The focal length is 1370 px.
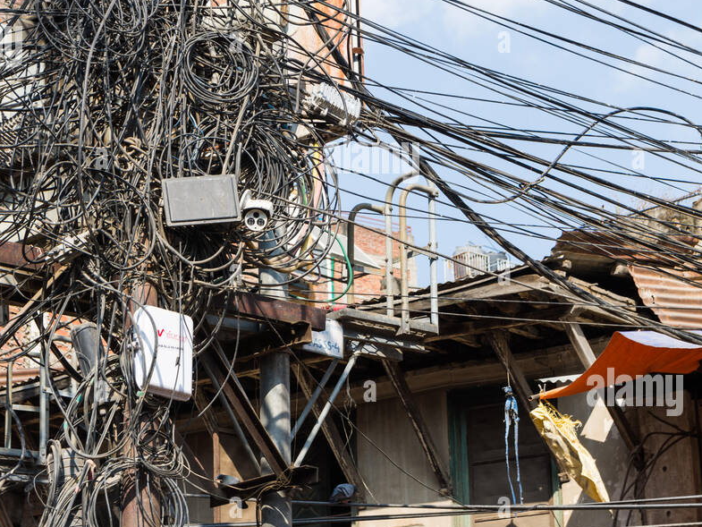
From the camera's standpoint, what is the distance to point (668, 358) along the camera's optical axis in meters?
11.4

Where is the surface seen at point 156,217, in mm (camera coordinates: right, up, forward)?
(-1152, 270, 8123)

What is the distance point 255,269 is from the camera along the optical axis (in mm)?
10118

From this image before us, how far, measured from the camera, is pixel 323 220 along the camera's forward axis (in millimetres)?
9359

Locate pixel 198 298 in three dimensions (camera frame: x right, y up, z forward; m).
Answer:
(-0.93, -0.21, 8.41)

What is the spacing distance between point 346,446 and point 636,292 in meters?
3.46

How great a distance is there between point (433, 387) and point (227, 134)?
6.94 meters

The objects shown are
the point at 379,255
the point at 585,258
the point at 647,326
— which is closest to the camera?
the point at 647,326

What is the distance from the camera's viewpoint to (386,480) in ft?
49.5

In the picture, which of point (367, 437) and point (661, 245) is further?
point (367, 437)

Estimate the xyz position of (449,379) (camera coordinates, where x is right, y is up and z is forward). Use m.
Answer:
(1.05, -1.24, 14.76)

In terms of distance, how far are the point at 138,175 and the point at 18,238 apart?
1913 millimetres

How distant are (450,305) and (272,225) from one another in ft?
16.3

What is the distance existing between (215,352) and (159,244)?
160cm

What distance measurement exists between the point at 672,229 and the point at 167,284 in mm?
2986

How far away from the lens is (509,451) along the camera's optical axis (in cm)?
1431

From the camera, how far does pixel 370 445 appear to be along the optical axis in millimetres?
15410

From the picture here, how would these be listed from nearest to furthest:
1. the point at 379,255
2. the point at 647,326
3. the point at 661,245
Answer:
the point at 647,326
the point at 661,245
the point at 379,255

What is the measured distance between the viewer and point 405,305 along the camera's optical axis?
1115cm

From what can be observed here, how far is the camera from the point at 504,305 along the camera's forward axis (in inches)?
525

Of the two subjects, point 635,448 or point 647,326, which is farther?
point 635,448

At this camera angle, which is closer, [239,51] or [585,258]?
[239,51]

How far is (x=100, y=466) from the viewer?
798cm
